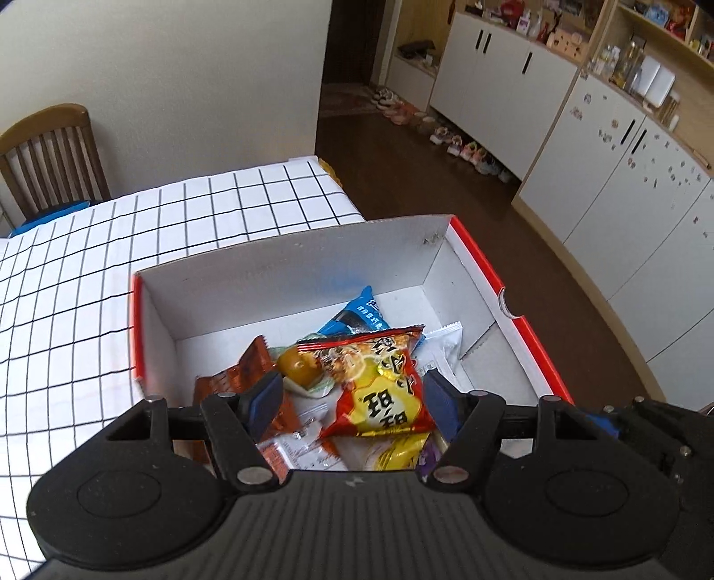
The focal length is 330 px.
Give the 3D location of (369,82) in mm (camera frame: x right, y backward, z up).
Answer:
(136, -2460, 1865)

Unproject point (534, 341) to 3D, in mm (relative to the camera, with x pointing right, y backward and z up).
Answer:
(133, -219, -32)

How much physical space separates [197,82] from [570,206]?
169.7 cm

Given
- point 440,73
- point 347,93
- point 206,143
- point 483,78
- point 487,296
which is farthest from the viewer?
point 347,93

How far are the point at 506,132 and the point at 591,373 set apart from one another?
4.430 ft

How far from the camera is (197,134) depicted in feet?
3.042

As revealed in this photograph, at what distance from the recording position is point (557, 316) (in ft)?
4.368

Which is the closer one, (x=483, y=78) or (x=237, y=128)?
(x=237, y=128)

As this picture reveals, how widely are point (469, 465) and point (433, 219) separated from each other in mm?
246

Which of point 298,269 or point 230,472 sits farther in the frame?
point 298,269

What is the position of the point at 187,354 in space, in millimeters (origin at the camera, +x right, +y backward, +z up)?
(-153, -277, -52)

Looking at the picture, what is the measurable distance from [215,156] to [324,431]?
3.618 feet

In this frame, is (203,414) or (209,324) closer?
(203,414)

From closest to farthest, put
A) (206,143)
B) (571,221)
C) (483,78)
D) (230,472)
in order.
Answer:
(230,472) → (206,143) → (571,221) → (483,78)

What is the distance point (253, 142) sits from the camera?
1059 millimetres

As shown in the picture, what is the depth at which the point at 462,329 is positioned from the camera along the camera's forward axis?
0.991 ft

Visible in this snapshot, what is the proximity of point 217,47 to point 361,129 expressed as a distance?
1435 mm

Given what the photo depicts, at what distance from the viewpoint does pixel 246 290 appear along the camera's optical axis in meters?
0.267

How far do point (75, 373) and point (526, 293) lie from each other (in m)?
1.563

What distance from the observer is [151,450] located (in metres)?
0.060

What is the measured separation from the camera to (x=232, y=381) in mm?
213

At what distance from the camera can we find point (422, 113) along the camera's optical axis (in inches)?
83.70

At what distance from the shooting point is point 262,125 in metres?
1.019
